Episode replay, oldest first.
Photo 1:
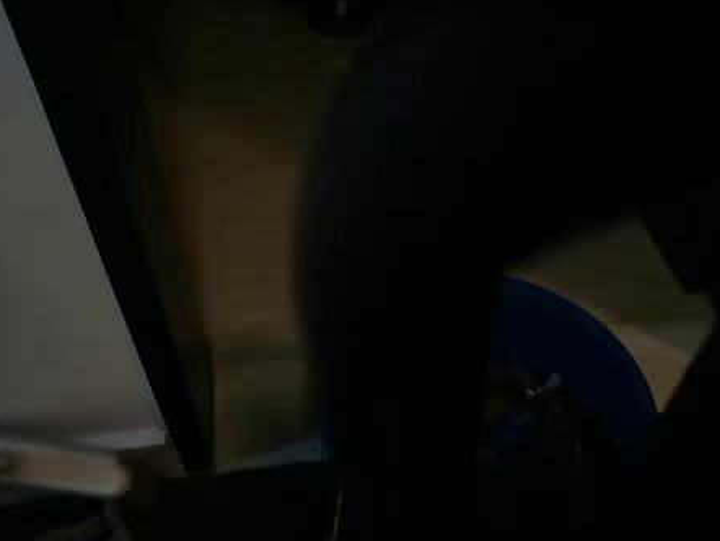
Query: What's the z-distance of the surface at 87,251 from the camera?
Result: 446 mm
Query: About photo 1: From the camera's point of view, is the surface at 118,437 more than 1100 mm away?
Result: no
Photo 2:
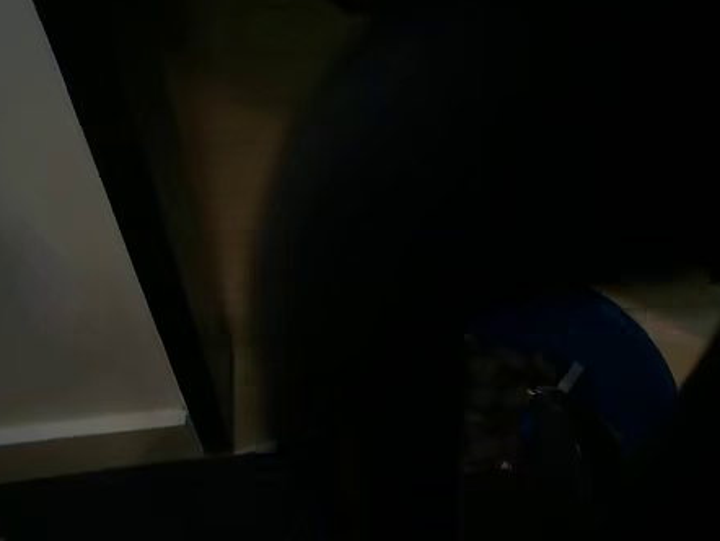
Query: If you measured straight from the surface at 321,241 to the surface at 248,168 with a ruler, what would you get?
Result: 21 mm
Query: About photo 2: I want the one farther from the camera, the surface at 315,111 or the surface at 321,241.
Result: the surface at 321,241
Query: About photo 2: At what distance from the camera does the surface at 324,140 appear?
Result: 113 mm
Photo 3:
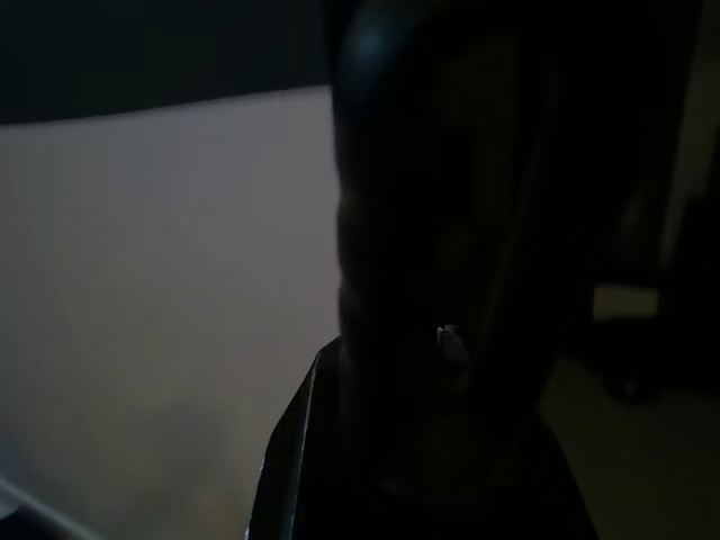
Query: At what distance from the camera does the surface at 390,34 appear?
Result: 107 mm
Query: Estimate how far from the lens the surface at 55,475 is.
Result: 885 mm
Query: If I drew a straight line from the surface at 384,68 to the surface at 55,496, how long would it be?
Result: 1122 mm
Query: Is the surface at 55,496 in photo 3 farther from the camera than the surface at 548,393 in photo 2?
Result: yes
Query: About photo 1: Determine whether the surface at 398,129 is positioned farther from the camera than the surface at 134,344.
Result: no
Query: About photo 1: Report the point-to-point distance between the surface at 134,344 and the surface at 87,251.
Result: 110 mm
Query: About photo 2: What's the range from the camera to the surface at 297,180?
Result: 118 mm
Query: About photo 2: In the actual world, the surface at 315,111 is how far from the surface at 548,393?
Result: 65 mm
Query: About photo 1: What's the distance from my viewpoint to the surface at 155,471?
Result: 651 mm
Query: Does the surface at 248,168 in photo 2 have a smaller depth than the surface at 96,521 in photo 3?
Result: yes
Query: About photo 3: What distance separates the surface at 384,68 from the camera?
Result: 108 mm
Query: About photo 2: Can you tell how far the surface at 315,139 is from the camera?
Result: 112 mm
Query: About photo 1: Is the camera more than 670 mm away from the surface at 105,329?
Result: no
